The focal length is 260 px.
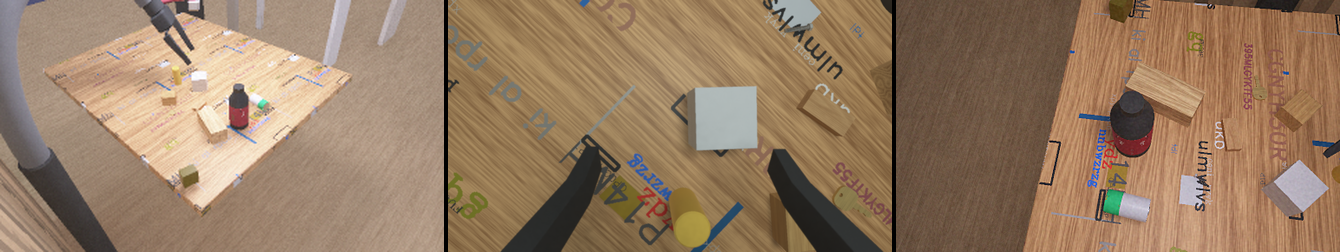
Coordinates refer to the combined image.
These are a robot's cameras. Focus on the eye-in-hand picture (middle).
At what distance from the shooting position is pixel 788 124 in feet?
0.856

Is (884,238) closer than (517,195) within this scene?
No

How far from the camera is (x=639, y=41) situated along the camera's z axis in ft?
0.816

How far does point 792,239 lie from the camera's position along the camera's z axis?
0.755 ft

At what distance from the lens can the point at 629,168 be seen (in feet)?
0.831

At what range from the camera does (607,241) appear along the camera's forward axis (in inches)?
10.04

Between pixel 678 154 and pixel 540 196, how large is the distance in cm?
13.8

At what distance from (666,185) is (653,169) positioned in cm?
2.1

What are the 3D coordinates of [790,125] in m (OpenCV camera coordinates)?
(0.121, 0.000, 0.261)

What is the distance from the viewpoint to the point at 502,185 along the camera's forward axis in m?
0.247

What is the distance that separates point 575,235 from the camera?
0.253m

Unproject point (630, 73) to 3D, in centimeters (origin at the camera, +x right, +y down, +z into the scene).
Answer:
(-3.8, -5.0, 25.0)

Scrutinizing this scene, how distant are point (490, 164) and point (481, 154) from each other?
12 millimetres

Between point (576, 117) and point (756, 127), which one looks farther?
point (576, 117)

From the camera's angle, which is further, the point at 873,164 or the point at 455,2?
the point at 873,164

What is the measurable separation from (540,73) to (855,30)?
312mm

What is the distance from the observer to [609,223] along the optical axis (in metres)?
0.254
